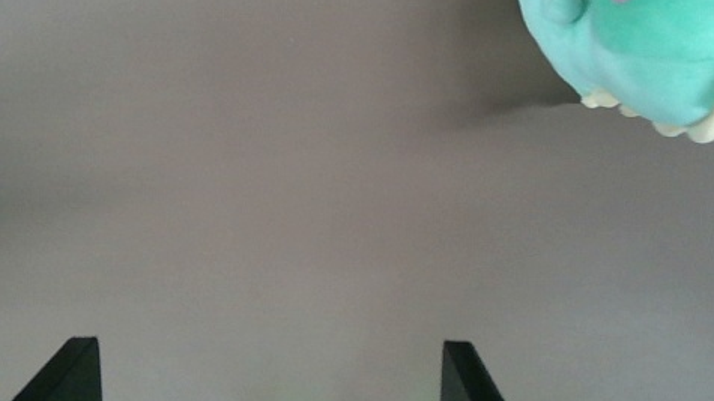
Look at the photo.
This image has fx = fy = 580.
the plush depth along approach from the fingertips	151 millimeters
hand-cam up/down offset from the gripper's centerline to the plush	up: 105 millimeters
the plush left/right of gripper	right
